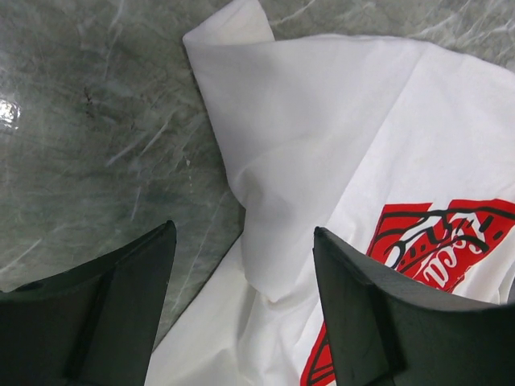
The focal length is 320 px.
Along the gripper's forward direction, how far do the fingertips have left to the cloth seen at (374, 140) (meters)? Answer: The cloth: 0.091 m.
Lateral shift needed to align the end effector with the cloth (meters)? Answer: Around 0.088 m to the right.
